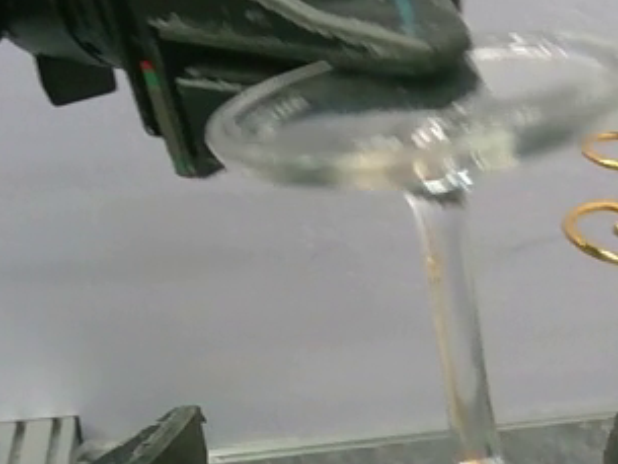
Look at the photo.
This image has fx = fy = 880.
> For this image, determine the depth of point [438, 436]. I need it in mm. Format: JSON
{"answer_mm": 759}
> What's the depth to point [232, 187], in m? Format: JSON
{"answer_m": 0.727}
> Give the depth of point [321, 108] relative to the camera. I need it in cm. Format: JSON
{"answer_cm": 15.7}
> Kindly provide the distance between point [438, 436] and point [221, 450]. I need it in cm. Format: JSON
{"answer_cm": 19.3}
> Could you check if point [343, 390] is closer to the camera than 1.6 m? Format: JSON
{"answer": true}
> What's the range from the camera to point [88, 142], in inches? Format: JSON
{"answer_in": 27.4}
